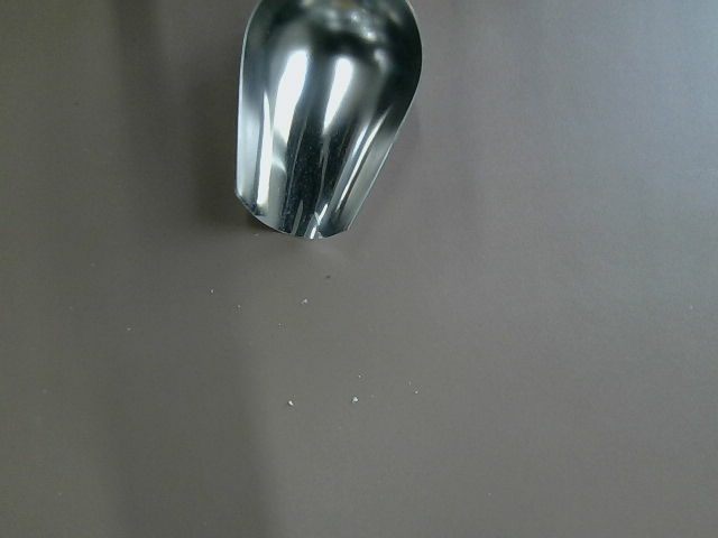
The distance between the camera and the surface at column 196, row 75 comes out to 31.3 cm.
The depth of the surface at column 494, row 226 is 32.4 cm.
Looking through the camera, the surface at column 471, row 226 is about 32.3 cm away.
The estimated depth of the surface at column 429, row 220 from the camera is 32.2 cm.
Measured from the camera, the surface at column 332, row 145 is 29.5 cm away.
